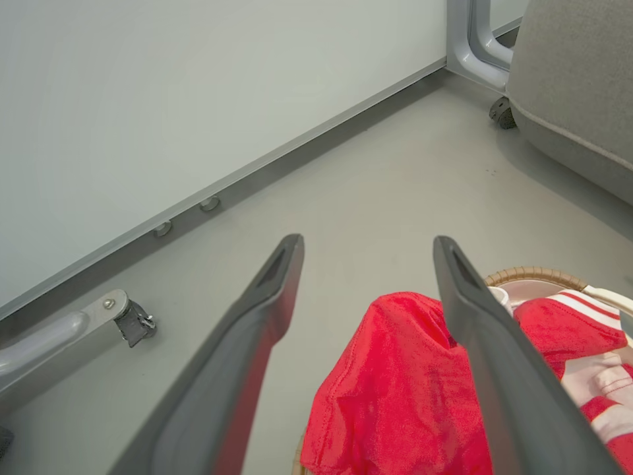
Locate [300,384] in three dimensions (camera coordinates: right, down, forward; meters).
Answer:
(-0.021, 0.197, 0.421)

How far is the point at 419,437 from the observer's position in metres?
0.225

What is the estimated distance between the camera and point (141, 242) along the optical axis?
0.685 meters

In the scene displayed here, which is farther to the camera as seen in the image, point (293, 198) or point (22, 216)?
point (293, 198)

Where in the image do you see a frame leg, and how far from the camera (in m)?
[35,344], 0.474 m

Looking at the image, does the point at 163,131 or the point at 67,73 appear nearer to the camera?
the point at 67,73

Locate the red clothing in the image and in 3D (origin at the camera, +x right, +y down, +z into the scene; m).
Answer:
[399,388], at (0.067, 0.122, 0.244)

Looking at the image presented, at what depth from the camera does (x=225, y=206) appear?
26.64 inches

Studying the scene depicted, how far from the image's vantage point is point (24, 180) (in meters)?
0.459

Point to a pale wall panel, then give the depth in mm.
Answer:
(134,99), 457 mm

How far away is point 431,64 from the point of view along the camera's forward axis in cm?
62.5

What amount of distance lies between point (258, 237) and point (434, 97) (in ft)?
1.605

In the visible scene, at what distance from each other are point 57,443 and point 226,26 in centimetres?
64.2

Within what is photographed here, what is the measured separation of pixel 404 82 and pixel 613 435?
2.085ft

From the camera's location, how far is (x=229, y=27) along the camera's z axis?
0.451 meters

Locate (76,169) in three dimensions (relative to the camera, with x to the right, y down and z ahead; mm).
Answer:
(-332, -94, 481)

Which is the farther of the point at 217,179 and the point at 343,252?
the point at 217,179

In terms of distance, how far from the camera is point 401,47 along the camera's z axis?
0.575 metres

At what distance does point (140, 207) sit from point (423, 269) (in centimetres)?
46.6

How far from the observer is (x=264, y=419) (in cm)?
40.8
